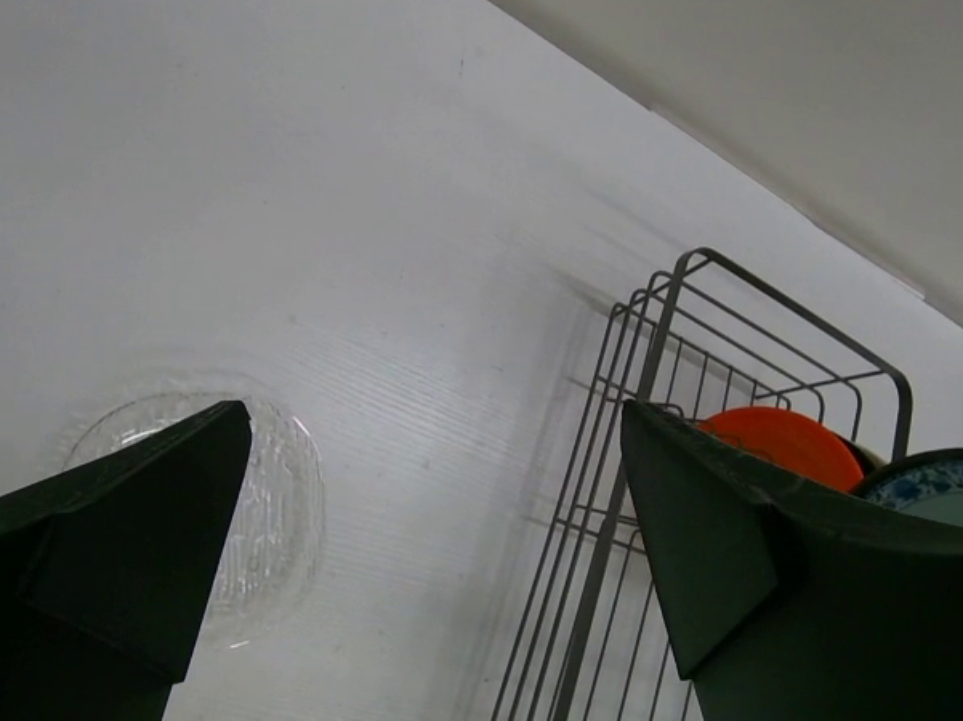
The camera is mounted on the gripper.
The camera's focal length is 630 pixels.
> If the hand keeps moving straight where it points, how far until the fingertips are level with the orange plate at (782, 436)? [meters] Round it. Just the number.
0.15
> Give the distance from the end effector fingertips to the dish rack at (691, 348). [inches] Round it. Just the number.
17
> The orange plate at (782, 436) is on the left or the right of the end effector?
right
